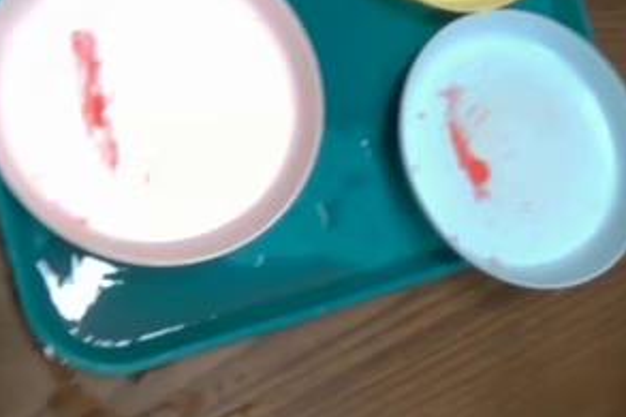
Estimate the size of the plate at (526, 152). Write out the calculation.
Physical size ≈ 19.4 cm
Edges: (445, 28), (605, 268)
Apparent size = √((605 − 445)² + (268 − 28)²) = 288 px
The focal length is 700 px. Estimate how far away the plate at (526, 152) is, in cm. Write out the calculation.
Depth = focal length × physical size ÷ apparent size = 700 × 19.4 ÷ 288 = 47.2 cm
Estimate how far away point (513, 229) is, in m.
0.459
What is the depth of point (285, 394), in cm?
40.2
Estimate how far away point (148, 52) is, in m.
0.392
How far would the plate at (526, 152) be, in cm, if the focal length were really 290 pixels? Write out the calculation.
Depth = focal length × physical size ÷ apparent size = 290 × 19.4 ÷ 288 = 19.5 cm
